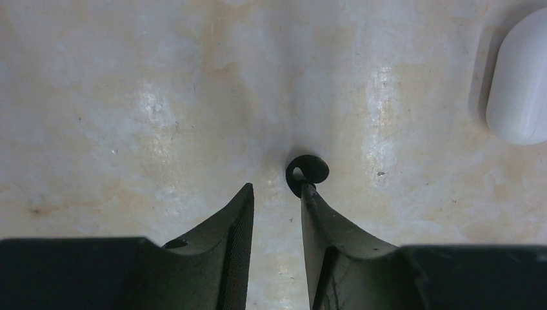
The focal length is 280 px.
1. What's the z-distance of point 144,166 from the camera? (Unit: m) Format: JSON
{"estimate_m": 0.164}
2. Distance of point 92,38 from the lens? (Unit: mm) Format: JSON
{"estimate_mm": 136}
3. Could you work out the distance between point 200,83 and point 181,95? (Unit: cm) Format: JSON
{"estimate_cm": 1.2}
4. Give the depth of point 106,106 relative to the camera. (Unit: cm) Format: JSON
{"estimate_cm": 14.9}
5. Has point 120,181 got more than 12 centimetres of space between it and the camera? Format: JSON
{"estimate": true}
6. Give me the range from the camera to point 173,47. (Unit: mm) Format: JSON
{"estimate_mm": 139}
